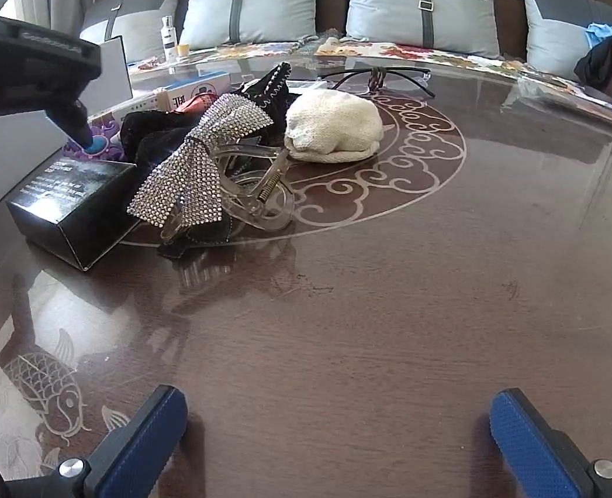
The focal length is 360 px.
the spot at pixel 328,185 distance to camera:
22 centimeters
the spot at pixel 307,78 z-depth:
43 centimeters
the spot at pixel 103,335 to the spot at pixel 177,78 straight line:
51 centimeters
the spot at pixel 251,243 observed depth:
18 centimeters
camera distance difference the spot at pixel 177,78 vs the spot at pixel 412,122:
22 centimeters
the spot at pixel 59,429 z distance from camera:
10 centimeters
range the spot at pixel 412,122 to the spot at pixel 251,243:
20 centimeters
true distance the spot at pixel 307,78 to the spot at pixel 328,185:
28 centimeters
